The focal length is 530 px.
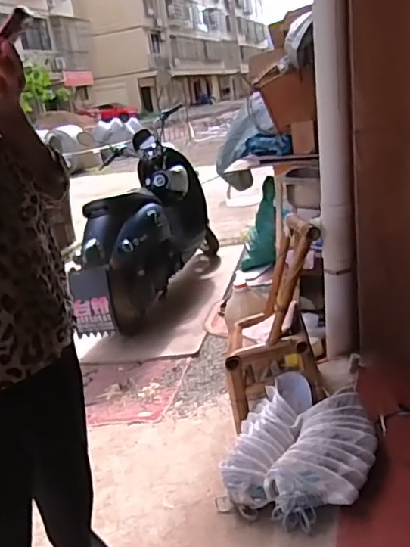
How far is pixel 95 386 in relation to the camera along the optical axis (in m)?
2.299

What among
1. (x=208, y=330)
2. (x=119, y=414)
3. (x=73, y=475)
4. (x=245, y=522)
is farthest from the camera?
(x=208, y=330)

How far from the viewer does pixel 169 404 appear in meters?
2.053

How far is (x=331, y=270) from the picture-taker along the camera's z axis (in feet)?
6.487

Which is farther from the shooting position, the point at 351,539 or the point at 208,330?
the point at 208,330

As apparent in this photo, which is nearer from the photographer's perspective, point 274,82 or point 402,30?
point 402,30

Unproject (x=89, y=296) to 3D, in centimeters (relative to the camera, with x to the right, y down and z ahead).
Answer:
(-54.6, 10.8, 253.2)

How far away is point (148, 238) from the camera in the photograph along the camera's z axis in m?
2.685

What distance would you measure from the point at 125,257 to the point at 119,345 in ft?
1.381

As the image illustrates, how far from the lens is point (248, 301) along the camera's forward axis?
2.063 metres

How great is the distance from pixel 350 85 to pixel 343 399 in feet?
3.416

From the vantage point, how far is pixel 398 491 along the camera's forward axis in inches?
51.88

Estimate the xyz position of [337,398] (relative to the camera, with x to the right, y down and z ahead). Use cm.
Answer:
(37.7, 35.6, 152.1)

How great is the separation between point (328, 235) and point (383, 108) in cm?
48.6

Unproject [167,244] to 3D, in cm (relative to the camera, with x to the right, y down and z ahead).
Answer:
(-20.0, -15.3, 285.3)

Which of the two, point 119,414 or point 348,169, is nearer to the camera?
point 348,169

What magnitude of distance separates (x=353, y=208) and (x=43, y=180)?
4.219 ft

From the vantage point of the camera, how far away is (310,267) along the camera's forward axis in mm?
2226

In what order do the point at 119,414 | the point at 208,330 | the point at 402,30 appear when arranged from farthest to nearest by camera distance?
the point at 208,330, the point at 119,414, the point at 402,30

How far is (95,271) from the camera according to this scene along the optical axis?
2537mm

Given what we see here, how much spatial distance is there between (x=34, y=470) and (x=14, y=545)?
13.5 cm

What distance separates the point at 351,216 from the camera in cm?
188.5

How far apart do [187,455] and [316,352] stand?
28.51 inches
